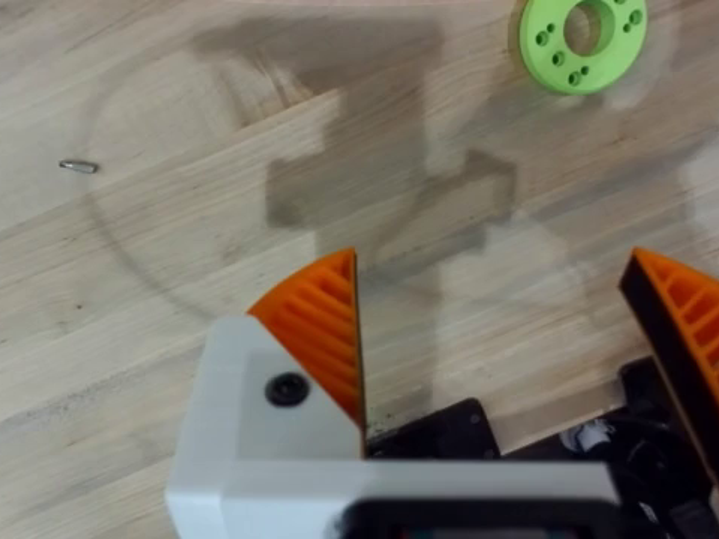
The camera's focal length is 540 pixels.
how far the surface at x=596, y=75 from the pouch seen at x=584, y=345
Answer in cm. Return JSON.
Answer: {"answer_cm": null}
What is the direct line distance between the surface at x=520, y=228 and the surface at x=409, y=86? Answer in cm. Return JSON.
Answer: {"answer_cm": 14}
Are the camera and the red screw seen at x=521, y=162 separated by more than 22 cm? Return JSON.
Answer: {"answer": null}
What's the range from the camera to the surface at x=418, y=144? Answer in cm. Return JSON.
Answer: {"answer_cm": 42}
Estimate depth: the small screw seen at x=78, y=166. Answer in cm. Return JSON.
Answer: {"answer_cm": 40}
